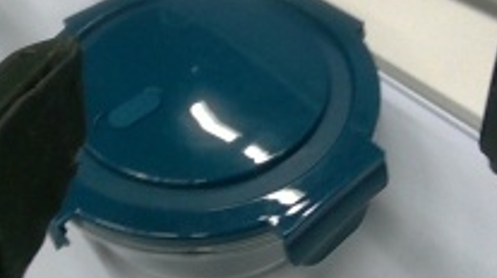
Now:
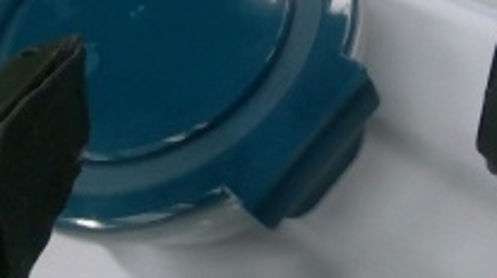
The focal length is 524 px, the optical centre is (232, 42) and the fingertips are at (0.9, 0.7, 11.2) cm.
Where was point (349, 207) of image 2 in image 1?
[335, 276]
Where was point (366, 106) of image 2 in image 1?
[378, 183]
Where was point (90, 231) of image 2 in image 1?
[119, 234]
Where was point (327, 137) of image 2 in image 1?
[349, 199]
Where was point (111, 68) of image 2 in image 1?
[168, 108]
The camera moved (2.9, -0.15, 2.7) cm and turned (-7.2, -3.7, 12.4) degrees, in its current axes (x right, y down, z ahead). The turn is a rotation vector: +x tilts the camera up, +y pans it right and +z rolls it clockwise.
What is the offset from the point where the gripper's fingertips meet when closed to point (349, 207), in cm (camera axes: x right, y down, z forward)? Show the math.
Same point in image 1: (335, 276)
Lens distortion: small
Without the rotation = (335, 276) rotated by (7.2, 3.7, -12.4) degrees = (405, 175)
Parallax in x = 405 - 349 = 56 px
Pixels from centre = 405 - 232 = 173 px
Depth = (focal length × move right - pixels from centre × move ahead) / parallax = (524 × 2.9 - 173 × 2.7) / 56 = (1519.6 - 467.1) / 56 = 1052.5 / 56 = 18.8 cm
Right of the camera = (x - centre x) × depth / focal length = (349 - 232) × 18.8 / 524 = 4.2 cm
Down from the camera = (y - centre y) × depth / focal length = (207 - 42) × 18.8 / 524 = 5.9 cm
From the fingertips = (right, down, depth) - fingertips = (4.2, 5.9, 18.8) - (0.9, 0.7, 11.2) = (3.3, 5.2, 7.6) cm
Between the fingers? no
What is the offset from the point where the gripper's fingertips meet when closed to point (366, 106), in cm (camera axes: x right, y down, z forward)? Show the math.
Same point in image 1: (378, 183)
Lens distortion: small
Without the rotation = (378, 183) rotated by (7.2, 3.7, -12.4) degrees = (431, 79)
Parallax in x = 431 - 366 = 65 px
Pixels from centre = 431 - 232 = 199 px
Depth = (focal length × move right - pixels from centre × move ahead) / parallax = (524 × 2.9 - 199 × 2.7) / 65 = (1519.6 - 537.3) / 65 = 982.3 / 65 = 15.1 cm
Right of the camera = (x - centre x) × depth / focal length = (366 - 232) × 15.1 / 524 = 3.9 cm
Down from the camera = (y - centre y) × depth / focal length = (106 - 42) × 15.1 / 524 = 1.8 cm
From the fingertips = (right, down, depth) - fingertips = (3.9, 1.8, 15.1) - (0.9, 0.7, 11.2) = (3.0, 1.1, 3.9) cm
Between the fingers? no
